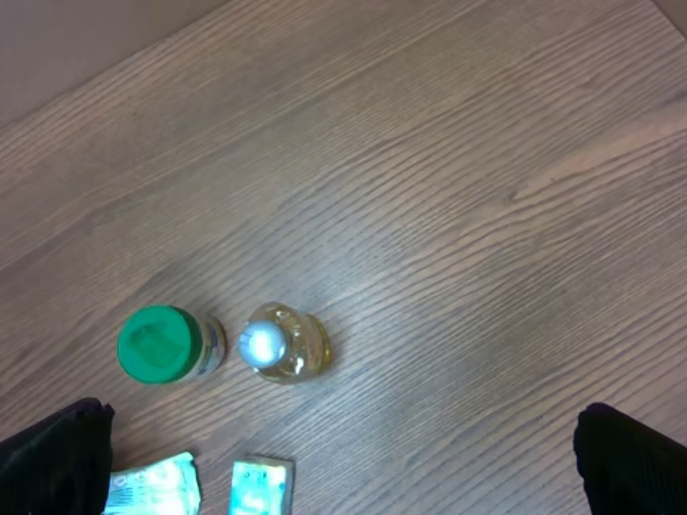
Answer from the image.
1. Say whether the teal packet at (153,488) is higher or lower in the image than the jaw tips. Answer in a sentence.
The teal packet at (153,488) is lower in the image.
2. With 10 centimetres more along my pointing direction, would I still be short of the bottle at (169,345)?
Yes
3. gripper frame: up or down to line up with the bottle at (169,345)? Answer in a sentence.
It's down.
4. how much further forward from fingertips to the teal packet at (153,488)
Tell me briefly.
Still 22.1 centimetres.
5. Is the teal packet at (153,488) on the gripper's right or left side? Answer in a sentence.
For the teal packet at (153,488), it's left.
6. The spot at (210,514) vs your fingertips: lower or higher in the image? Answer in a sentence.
In the image, the spot at (210,514) appears lower than the fingertips.
